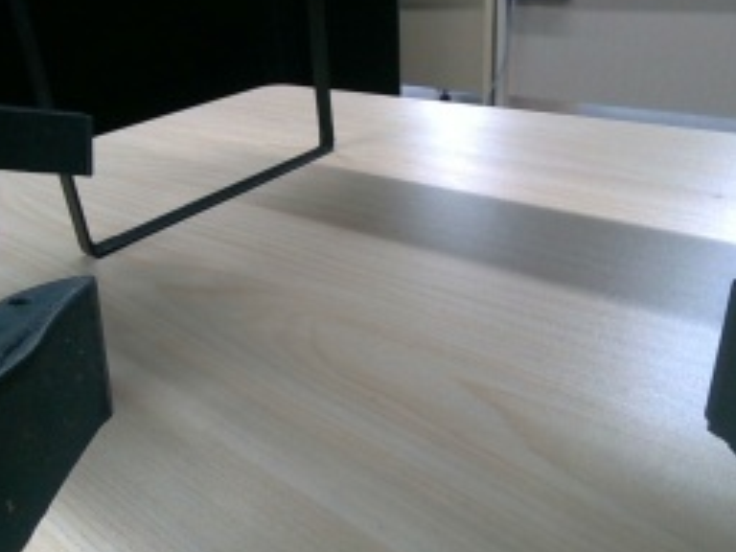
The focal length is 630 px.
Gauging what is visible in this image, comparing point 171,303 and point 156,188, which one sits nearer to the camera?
point 171,303

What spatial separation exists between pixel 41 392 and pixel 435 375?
0.571 ft

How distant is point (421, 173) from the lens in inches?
16.09

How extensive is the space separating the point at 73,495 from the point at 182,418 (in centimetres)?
4.3

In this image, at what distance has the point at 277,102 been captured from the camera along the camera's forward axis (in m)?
0.611

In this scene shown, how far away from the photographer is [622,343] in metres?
0.242

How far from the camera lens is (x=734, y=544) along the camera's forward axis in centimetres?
16.6

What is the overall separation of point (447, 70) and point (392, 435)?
5.697 feet

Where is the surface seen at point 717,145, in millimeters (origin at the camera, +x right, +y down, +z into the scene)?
(236, -89, 425)

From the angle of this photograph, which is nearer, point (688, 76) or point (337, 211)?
point (337, 211)

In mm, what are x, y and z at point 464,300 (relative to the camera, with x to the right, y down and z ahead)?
(42, 10, 276)

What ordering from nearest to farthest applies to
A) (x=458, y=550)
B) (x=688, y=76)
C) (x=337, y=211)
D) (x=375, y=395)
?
(x=458, y=550), (x=375, y=395), (x=337, y=211), (x=688, y=76)

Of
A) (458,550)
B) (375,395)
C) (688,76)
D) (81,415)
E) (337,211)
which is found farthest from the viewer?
(688,76)

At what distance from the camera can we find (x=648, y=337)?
0.800 ft

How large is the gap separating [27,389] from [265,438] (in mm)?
147

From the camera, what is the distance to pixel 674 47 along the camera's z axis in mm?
1460

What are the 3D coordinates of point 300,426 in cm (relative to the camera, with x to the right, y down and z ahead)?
(-2.3, 5.1, 21.5)

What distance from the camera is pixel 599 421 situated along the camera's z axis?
20.8cm

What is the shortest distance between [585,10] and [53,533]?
167.0 centimetres

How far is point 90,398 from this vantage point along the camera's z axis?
86 millimetres

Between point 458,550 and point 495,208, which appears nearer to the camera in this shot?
point 458,550

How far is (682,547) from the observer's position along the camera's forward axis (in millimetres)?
166

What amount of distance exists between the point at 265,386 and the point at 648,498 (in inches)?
5.15
